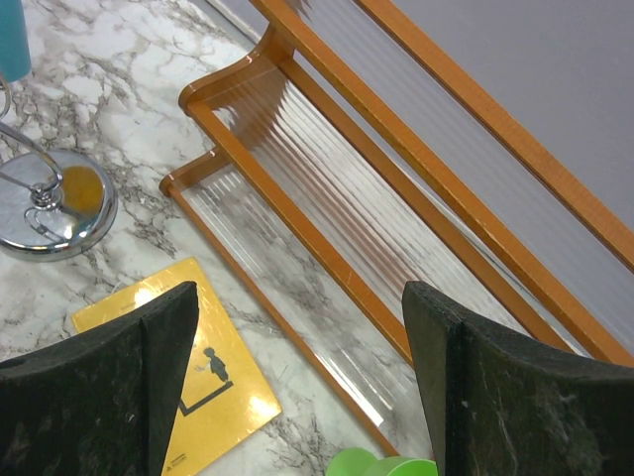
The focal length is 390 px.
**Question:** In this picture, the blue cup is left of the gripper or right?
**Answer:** left

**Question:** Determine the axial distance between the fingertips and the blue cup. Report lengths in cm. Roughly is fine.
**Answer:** approx. 23 cm

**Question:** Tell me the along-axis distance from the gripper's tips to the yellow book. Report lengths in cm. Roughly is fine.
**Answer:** approx. 6 cm

